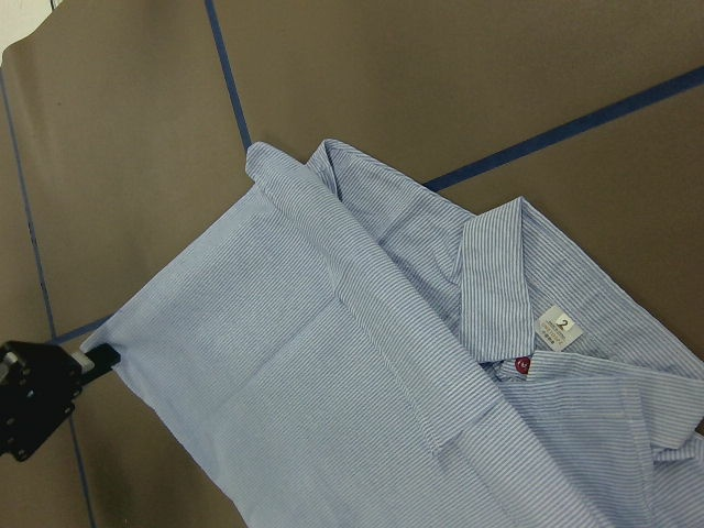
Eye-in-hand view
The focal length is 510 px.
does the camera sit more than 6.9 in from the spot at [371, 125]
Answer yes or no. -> Yes
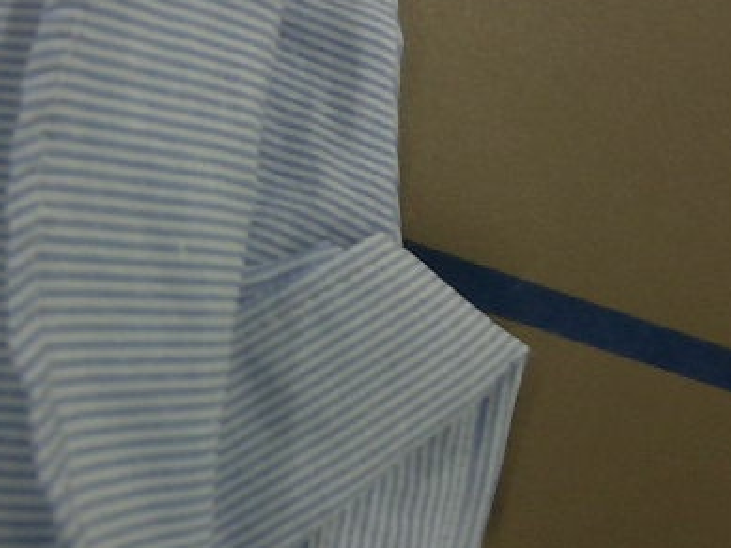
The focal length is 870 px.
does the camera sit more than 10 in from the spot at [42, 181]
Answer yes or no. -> No
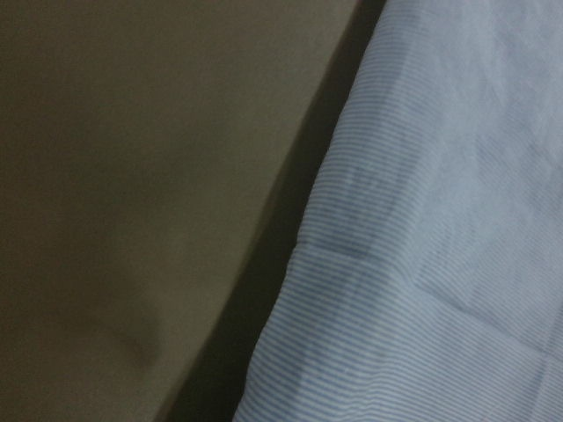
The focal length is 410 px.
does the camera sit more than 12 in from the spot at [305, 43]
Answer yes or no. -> No
